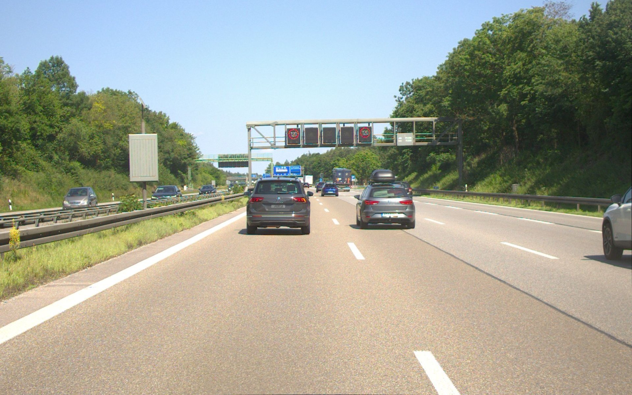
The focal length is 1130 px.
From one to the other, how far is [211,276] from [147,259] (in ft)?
12.2

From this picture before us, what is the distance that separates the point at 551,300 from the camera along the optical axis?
47.2 feet

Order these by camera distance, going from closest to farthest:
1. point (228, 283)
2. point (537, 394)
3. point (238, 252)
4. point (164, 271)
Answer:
point (537, 394)
point (228, 283)
point (164, 271)
point (238, 252)

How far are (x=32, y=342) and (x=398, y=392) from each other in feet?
13.2

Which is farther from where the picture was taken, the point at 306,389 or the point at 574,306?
the point at 574,306

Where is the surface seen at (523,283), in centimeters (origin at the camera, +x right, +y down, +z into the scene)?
(312, 133, 1678)

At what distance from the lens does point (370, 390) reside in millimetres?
8264

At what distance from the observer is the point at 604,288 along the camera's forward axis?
52.4 feet

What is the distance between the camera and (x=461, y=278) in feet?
58.0

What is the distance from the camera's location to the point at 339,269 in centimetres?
1941

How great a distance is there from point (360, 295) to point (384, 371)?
6.05 metres

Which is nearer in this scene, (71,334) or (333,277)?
(71,334)

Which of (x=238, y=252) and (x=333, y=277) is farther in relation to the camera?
(x=238, y=252)

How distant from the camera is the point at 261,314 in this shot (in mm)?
12913

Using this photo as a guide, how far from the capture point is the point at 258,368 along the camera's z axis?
363 inches

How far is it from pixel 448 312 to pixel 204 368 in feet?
15.1

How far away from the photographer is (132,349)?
10160mm

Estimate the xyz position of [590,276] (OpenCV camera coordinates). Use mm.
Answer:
(4428, 1313, 18071)

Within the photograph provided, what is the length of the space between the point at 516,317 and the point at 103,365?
5.20 m

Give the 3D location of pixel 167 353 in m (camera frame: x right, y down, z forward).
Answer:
(-1.30, 1.41, 10.04)

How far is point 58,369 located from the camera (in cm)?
909

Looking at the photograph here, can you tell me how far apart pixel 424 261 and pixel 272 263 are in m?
2.87

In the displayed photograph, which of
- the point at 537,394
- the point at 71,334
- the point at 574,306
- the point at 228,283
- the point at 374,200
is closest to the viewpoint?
the point at 537,394
